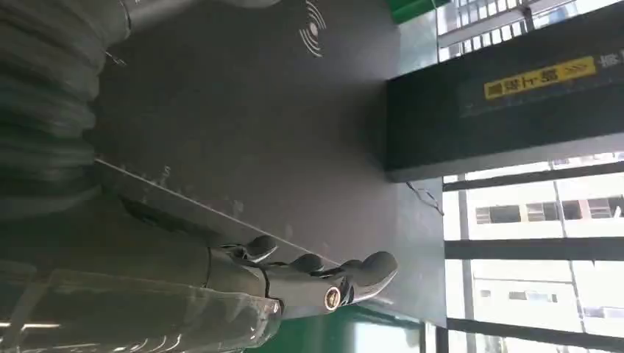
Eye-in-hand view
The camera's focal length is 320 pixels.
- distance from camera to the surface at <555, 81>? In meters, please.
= 0.273
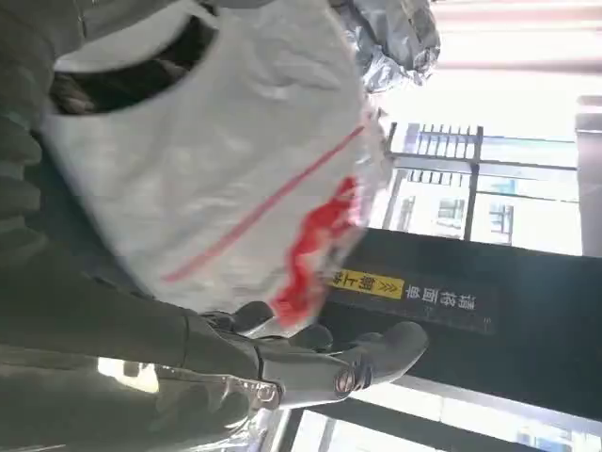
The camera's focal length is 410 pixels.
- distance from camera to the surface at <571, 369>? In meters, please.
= 0.261
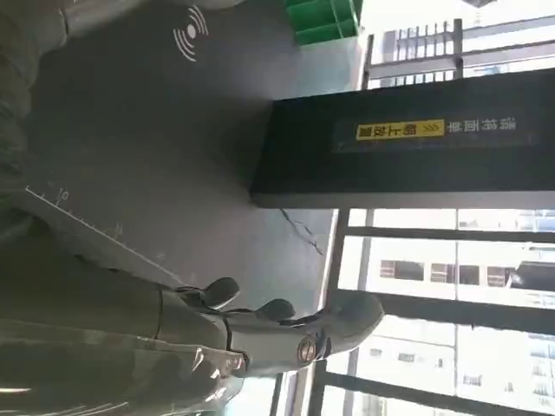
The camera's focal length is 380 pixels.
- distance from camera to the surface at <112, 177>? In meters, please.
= 0.238
